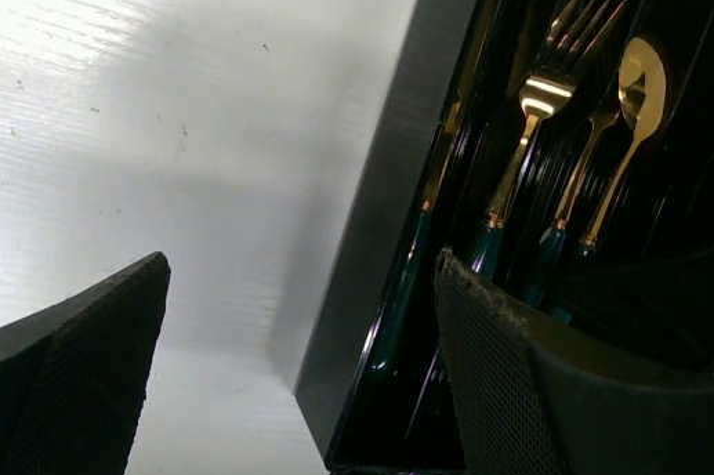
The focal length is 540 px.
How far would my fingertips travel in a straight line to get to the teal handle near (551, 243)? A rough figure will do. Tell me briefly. Around 18 centimetres, I'd say.
